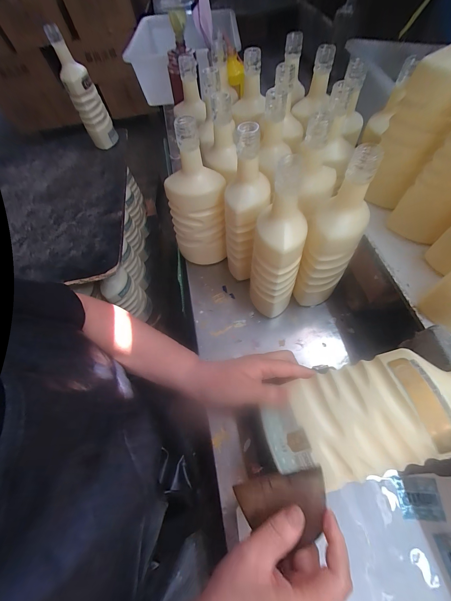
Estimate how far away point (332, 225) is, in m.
0.336
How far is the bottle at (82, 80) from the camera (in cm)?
59.6
